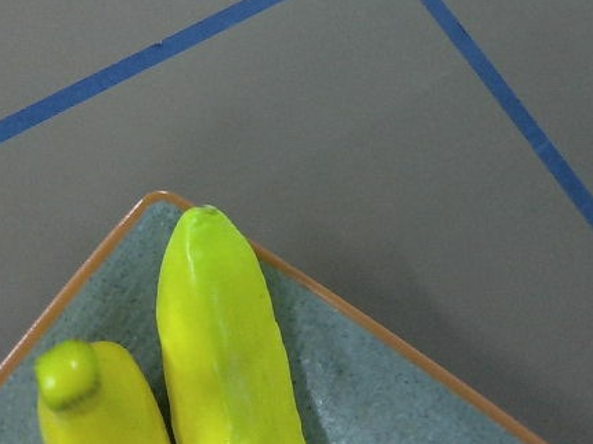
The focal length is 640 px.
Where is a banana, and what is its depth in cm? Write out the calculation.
Location: (226, 363)
Edges: (162, 353), (278, 327)
Size in pixels = sqrt((278 - 162)**2 + (353 - 327)**2) = 119 px
Real size ~ 3.7 cm
Depth = focal length * real size / size in pixels = 640 * 3.7 / 119 = 19.9 cm
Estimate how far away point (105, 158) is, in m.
0.294
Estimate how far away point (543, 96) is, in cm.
32.8
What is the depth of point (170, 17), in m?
0.319
